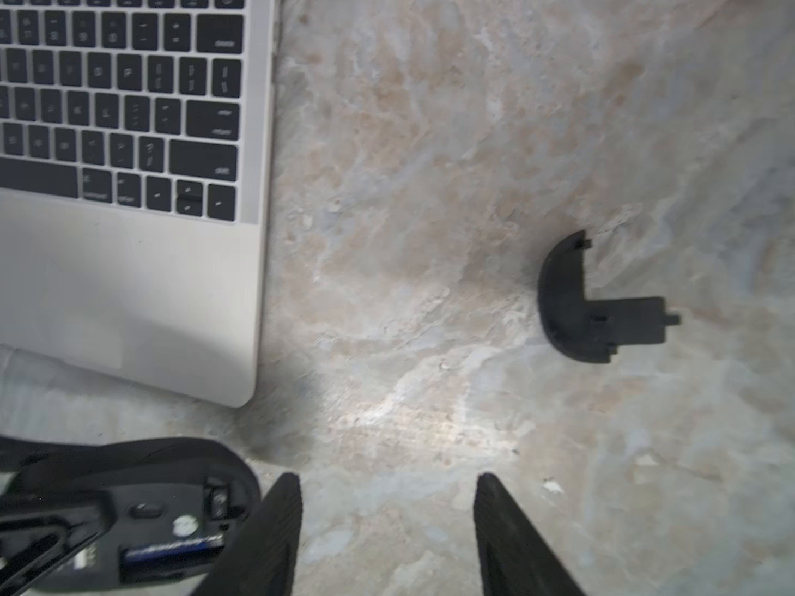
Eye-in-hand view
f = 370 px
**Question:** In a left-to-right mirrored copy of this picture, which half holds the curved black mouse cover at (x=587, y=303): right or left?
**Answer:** Left.

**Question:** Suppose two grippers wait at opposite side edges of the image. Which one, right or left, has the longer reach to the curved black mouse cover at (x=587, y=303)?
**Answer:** Left.

